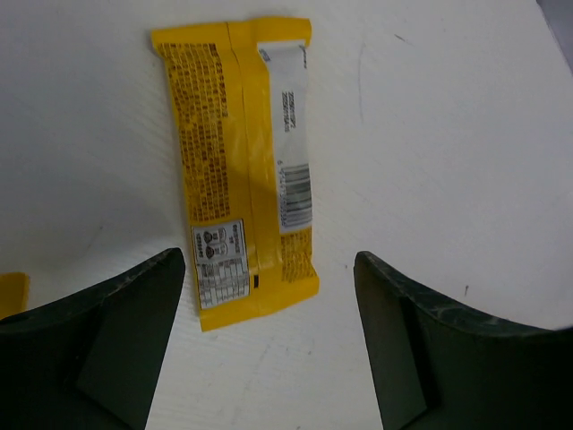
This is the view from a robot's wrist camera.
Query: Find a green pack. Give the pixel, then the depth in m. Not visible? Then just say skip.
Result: skip
